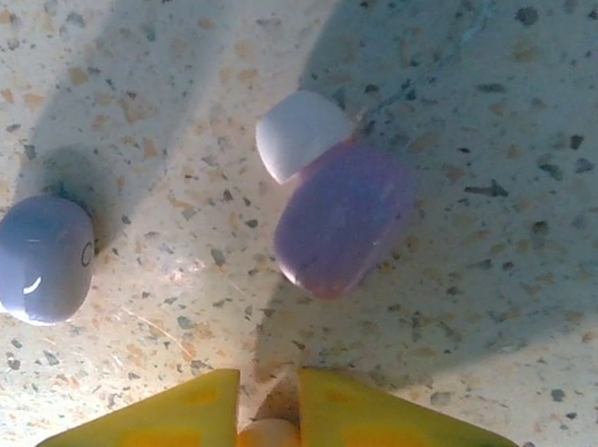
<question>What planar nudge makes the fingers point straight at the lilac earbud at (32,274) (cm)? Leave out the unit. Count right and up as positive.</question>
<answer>-3.6, 2.8</answer>
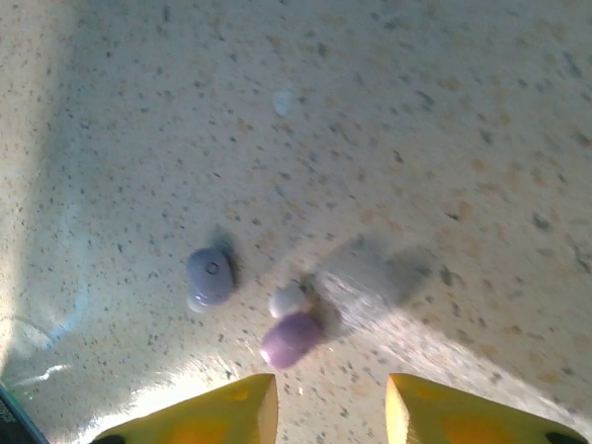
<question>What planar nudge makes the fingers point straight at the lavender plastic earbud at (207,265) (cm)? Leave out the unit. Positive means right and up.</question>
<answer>-4.3, 0.4</answer>
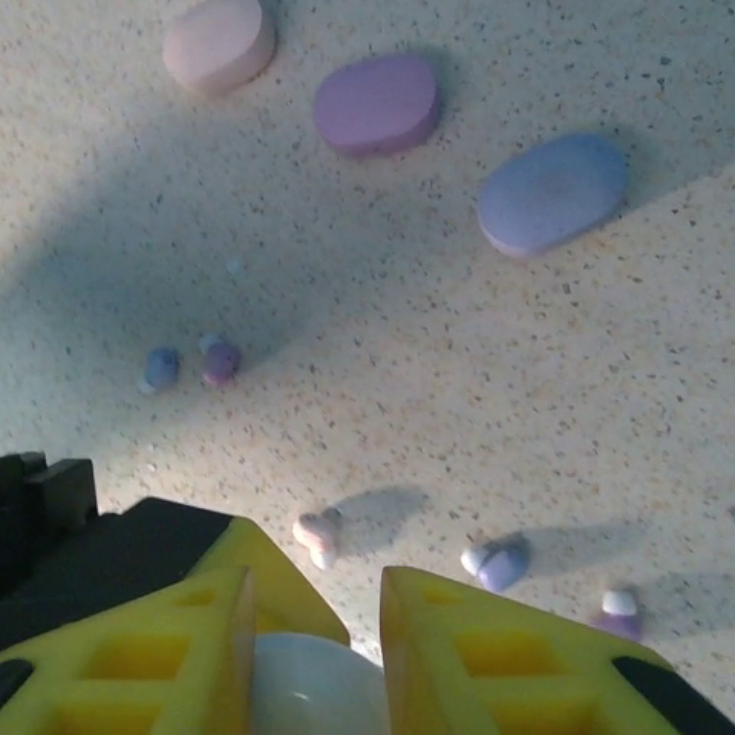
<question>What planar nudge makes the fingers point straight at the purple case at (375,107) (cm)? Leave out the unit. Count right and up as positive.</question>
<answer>2.9, 6.0</answer>
